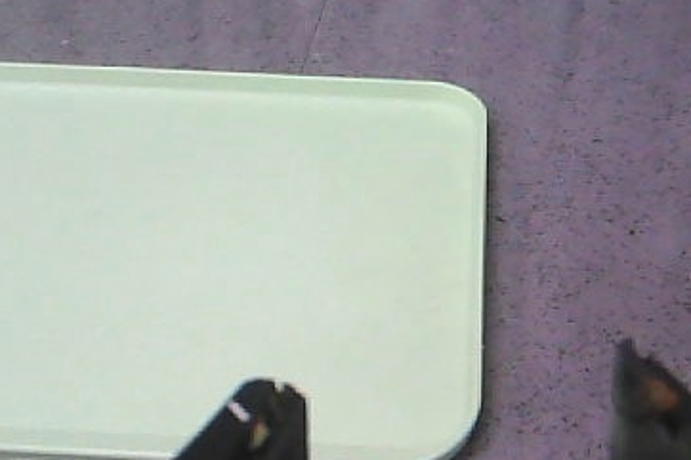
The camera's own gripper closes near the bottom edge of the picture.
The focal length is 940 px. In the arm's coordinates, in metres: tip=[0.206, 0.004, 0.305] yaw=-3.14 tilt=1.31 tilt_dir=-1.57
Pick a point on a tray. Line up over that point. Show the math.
Tray: pixel (73, 250)
Going straight down, the gripper lands: below the image
Gap right in the image: about -0.175 m
Gap up in the image: about 0.255 m
Image right, in the arm's axes = (cos(yaw), sin(yaw)) = (cos(-3.14), sin(-3.14)) = (-1.000, -0.002)
Image up, in the arm's axes = (-sin(yaw), cos(yaw)) = (0.002, -1.000)
Move = gap right * image right + gap up * image up = -0.175 * (-1.000, -0.002) + 0.255 * (0.002, -1.000) = (0.176, -0.255) m
Target = tip + move = (0.206, 0.004) + (0.176, -0.255) = (0.382, -0.251) m
Distance to move = sqrt(0.176^2 + (-0.255)^2) = 0.310 m
Lined up before moving (within 0.02 m)? 0.310 >= 0.02, so no
